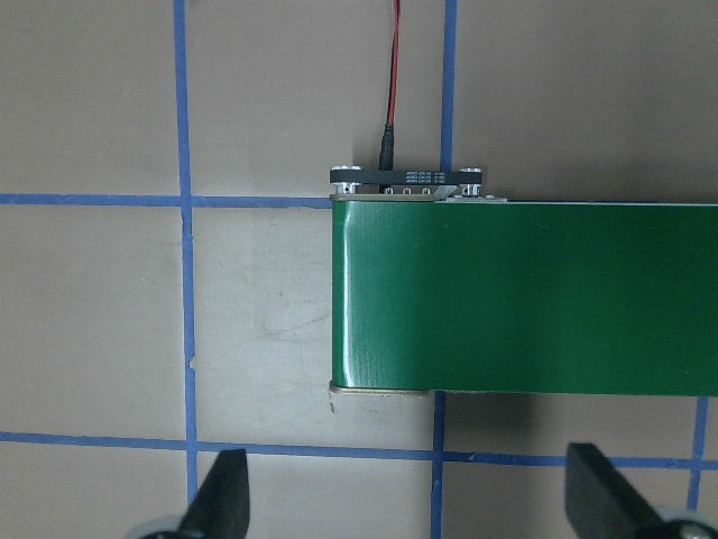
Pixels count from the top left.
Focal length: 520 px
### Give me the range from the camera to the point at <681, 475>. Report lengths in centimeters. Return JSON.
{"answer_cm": 48.6}

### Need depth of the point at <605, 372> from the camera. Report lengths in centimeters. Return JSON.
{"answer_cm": 40.3}

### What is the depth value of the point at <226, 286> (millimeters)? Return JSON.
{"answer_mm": 490}

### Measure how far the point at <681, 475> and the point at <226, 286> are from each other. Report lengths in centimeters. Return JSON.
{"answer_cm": 46.3}

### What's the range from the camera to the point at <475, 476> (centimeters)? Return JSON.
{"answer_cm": 49.8}

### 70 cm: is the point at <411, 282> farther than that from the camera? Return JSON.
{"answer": false}

